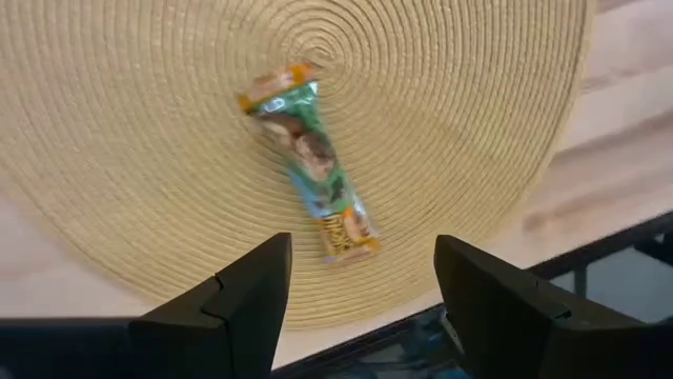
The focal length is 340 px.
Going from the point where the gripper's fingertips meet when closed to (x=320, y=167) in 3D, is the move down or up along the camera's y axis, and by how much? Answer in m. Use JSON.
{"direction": "up", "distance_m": 0.034}

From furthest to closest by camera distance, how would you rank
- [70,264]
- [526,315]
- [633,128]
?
[633,128], [70,264], [526,315]

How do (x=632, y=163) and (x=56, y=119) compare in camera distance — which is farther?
(x=632, y=163)

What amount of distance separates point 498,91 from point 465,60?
0.04 m

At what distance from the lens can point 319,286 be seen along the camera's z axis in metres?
0.25

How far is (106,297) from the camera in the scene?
8.50 inches

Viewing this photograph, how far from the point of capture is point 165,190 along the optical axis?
20.1 centimetres

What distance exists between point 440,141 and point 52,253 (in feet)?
0.83

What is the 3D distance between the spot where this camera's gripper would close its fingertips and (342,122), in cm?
12.2

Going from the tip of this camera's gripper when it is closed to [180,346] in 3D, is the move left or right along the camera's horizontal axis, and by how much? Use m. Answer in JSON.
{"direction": "left", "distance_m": 0.030}

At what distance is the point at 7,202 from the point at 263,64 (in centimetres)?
15.8

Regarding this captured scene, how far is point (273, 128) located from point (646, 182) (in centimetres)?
33.1

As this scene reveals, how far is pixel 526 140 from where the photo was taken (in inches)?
9.95

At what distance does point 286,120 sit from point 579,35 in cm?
21.4

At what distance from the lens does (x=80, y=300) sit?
21.2cm

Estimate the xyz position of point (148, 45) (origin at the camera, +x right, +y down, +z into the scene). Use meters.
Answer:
(-0.098, -0.075, 0.174)

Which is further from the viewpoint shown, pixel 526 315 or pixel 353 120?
pixel 353 120

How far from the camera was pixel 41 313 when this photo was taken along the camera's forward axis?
0.21 meters

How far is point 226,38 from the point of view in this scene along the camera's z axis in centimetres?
18.2

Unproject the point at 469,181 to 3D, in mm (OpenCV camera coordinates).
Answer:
(97, -8, 253)

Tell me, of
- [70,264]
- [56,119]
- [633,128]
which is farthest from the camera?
[633,128]

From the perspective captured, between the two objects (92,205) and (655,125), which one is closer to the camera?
(92,205)

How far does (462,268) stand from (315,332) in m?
0.21

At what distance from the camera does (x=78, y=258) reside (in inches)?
7.98

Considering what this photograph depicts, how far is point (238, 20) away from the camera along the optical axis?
180 mm

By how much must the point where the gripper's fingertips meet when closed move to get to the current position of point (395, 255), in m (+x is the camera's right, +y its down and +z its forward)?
(0.033, 0.029, 0.151)

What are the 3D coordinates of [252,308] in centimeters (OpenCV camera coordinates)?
(-1.7, 2.3, 6.8)
